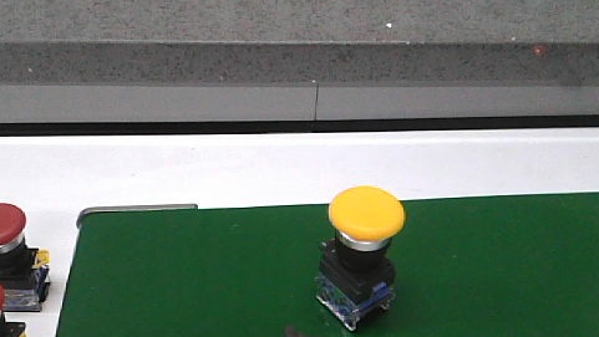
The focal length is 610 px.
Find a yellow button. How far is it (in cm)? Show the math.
Pixel: (363, 212)
Endpoints: (329, 213), (404, 213)
Size in pixels = 404 − 329 = 75 px
Actual size ≈ 3.7 cm
Distance = focal length × actual size ÷ size in pixels = 610 × 3.7 ÷ 75 = 30.1 cm
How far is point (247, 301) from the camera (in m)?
0.358
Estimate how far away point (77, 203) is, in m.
0.519
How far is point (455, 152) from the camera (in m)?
0.580
